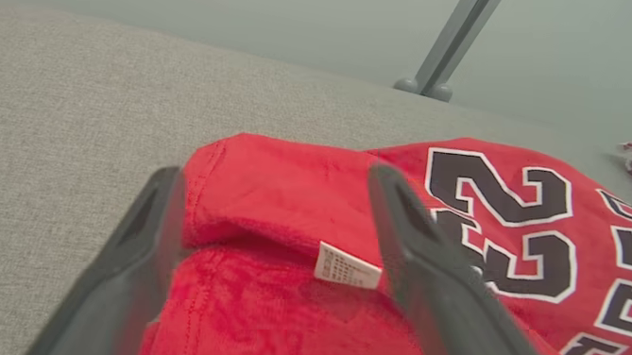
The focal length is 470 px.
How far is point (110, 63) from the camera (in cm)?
35.4
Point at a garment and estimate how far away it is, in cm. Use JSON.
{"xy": [281, 350], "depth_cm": 18.7}
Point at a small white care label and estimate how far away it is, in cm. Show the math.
Location: (339, 268)
Edge pixels: (317, 258), (376, 285)
Apparent size = √((376 - 317)² + (285 - 258)²) = 65 px
Physical size ≈ 2.6 cm
Distance = focal length · physical size / apparent size = 470 · 2.6 / 65 = 18.8 cm
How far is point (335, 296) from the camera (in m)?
0.204
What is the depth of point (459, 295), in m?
0.070
